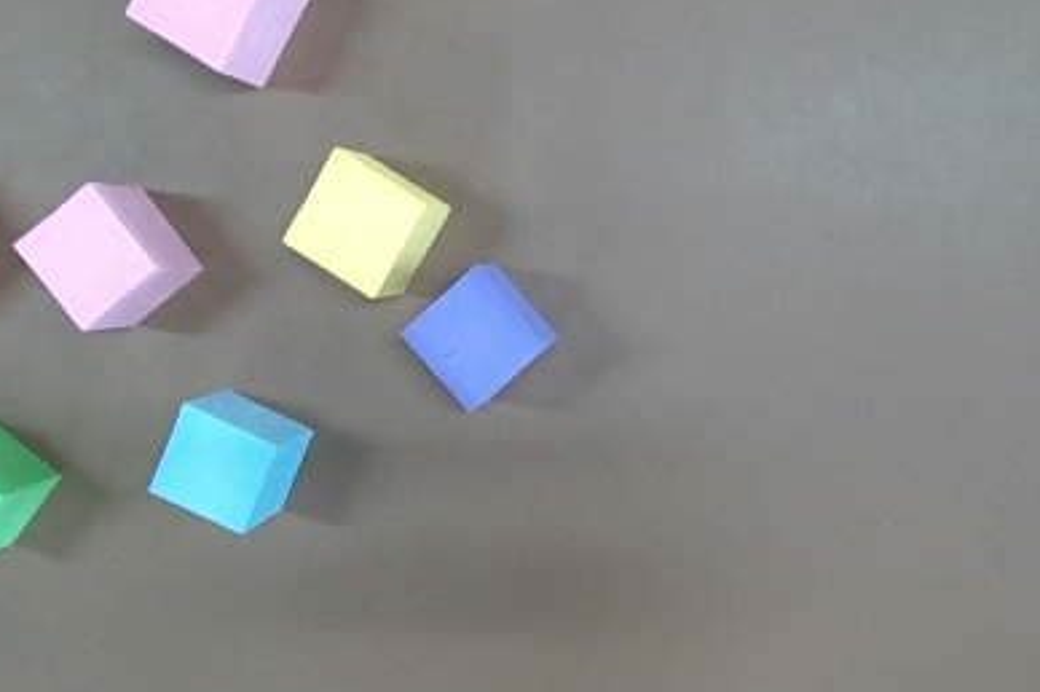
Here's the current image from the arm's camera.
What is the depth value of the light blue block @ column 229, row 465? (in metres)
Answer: 0.604 m
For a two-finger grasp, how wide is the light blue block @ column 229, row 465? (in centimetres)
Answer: 7.6 cm
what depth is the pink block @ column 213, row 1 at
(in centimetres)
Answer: 56.1 cm
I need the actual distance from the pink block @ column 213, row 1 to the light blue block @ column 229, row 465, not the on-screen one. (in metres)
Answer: 0.258 m
